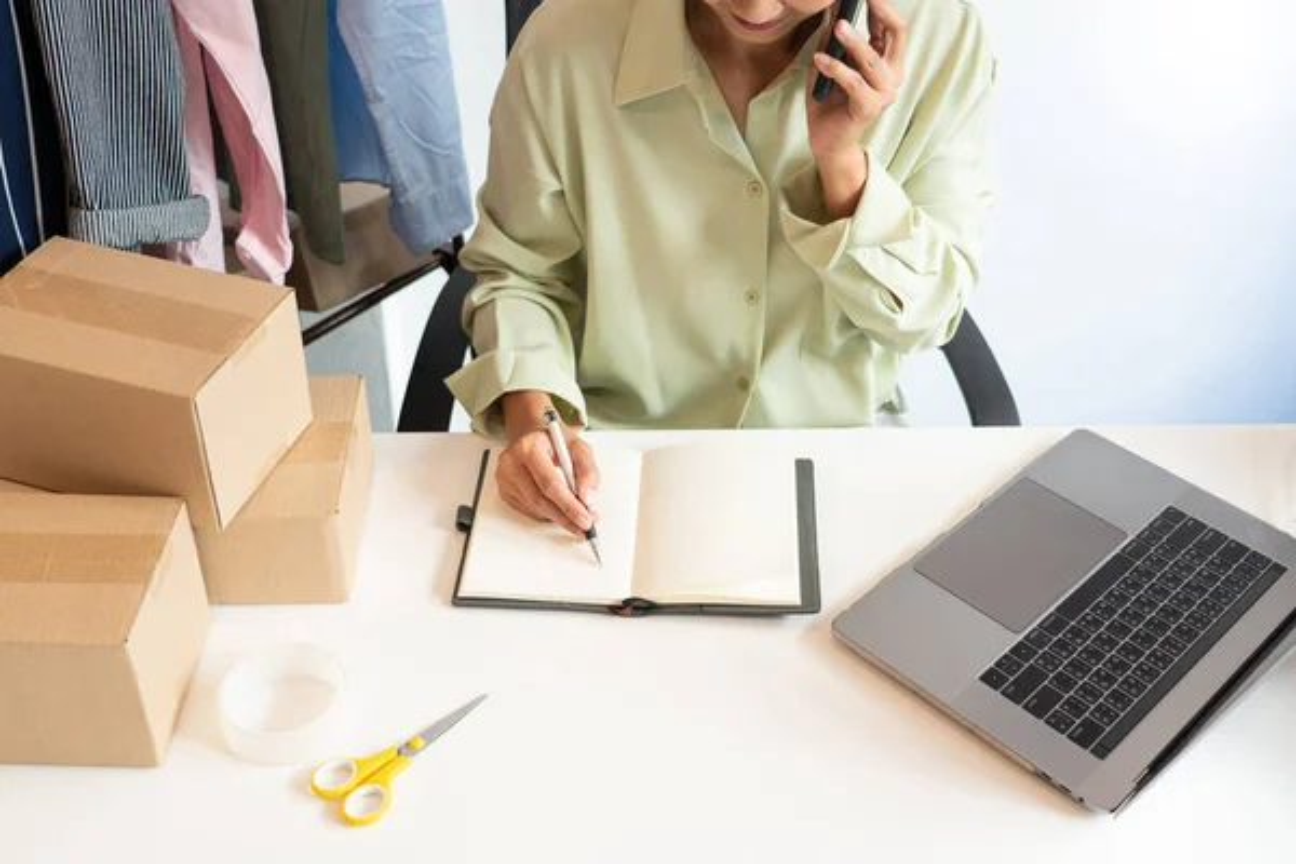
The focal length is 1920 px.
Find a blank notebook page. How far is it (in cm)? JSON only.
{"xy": [554, 549], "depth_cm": 162.1}
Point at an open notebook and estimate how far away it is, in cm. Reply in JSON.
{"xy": [657, 536], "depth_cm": 163.1}
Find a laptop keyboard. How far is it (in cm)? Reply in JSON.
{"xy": [1132, 631], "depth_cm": 152.4}
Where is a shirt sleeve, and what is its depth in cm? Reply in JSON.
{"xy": [521, 271], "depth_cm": 186.4}
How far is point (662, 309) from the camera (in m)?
1.87
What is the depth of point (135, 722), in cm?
142.5
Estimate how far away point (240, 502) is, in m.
1.53
